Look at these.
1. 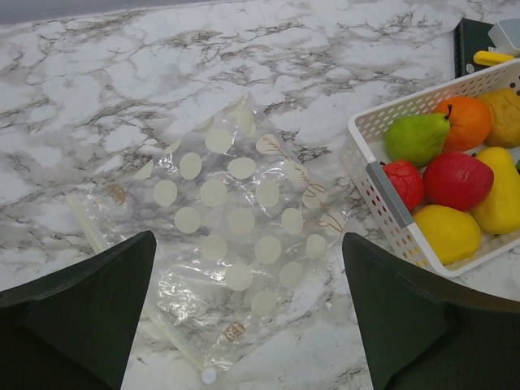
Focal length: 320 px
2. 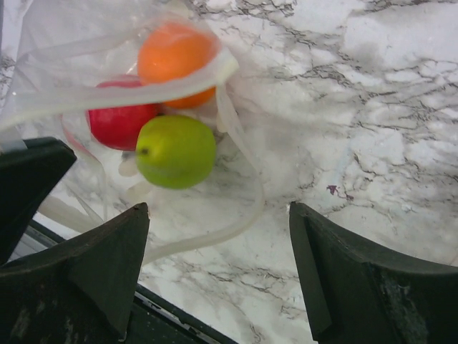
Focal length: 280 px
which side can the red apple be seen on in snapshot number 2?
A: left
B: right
A: left
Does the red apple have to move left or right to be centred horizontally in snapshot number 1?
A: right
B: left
B: left
